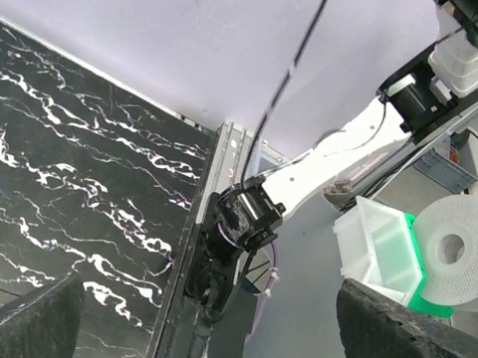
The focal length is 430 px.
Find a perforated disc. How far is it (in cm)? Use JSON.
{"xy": [459, 227], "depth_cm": 75.0}
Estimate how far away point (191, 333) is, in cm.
57.9
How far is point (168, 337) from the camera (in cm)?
55.9
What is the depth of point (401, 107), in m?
0.506
